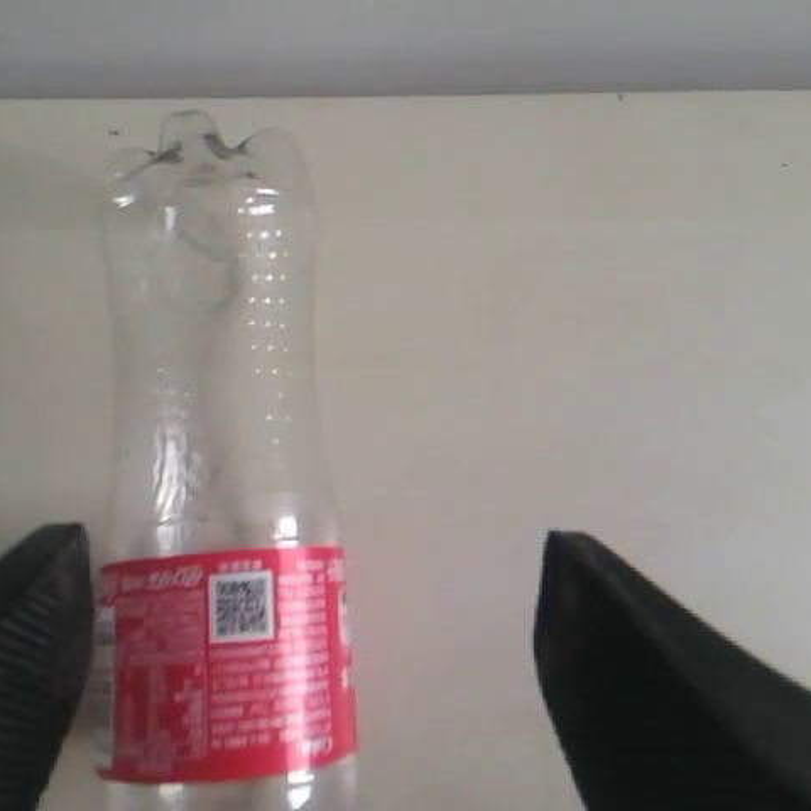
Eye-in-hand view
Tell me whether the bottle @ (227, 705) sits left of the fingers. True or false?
true
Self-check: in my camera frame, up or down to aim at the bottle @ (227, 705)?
down
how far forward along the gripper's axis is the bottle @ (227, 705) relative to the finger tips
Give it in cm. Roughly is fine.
4
